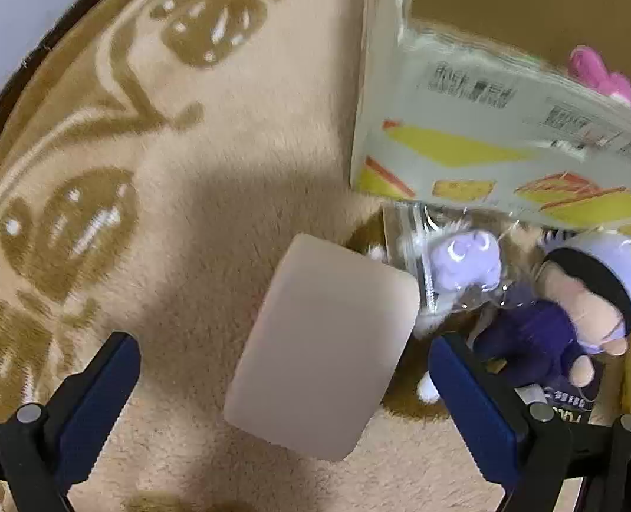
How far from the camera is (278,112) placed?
19.7 centimetres

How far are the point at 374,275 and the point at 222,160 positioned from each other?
111 millimetres

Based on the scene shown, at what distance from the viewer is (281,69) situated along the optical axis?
8.15 inches

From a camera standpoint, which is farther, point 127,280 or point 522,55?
point 522,55

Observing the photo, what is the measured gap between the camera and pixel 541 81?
0.244 ft

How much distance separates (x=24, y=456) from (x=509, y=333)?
178 mm

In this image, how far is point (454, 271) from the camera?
161mm

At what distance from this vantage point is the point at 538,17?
0.565 feet

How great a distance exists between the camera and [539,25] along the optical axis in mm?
179

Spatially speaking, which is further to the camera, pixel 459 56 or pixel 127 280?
pixel 127 280

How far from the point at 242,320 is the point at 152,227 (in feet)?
0.230

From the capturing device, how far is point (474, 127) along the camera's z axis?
10.4 centimetres

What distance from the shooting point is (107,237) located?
179 mm

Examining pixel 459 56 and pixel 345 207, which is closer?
pixel 459 56

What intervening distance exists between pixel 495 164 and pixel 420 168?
0.031m

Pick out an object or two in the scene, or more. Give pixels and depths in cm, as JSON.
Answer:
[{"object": "bagged lilac toy", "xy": [464, 262], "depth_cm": 16.2}, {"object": "pale flat cushion", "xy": [326, 349], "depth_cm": 11.9}, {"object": "purple doll", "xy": [578, 315], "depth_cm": 13.6}]

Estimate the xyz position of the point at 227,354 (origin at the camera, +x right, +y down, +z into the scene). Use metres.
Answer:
(-0.041, 0.047, 0.165)

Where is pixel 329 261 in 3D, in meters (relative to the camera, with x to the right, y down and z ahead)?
(0.005, 0.002, 0.125)
